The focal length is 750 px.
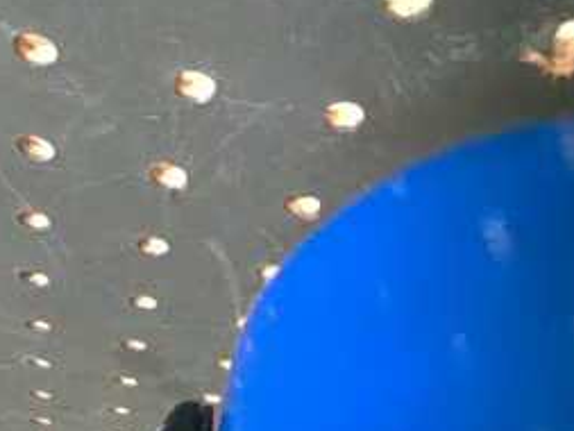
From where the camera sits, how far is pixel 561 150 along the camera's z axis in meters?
0.072

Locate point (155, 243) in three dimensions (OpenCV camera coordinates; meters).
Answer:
(-0.022, 0.005, 0.123)

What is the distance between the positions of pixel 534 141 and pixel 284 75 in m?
0.030

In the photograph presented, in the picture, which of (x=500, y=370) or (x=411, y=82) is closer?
(x=500, y=370)

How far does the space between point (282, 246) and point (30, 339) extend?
0.225ft

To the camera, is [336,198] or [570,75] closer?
[570,75]

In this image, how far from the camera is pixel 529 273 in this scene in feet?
0.205

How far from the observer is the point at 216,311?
0.139 meters

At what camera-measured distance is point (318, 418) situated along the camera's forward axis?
2.54 inches

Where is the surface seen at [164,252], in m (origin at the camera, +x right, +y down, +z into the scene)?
(-0.021, 0.006, 0.124)

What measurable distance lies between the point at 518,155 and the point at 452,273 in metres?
0.015

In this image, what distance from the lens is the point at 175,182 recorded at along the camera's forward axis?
108 mm

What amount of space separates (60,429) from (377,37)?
157mm

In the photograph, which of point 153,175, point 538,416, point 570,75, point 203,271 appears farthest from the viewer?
point 203,271

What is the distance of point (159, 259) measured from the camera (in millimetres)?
126

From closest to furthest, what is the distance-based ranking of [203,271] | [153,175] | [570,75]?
1. [570,75]
2. [153,175]
3. [203,271]

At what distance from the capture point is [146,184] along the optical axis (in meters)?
0.110

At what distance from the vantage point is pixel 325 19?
82 mm

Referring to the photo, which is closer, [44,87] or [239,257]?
[44,87]

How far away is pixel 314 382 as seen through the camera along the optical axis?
2.66 inches

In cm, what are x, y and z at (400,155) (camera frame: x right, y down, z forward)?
(1.5, -0.8, 9.9)
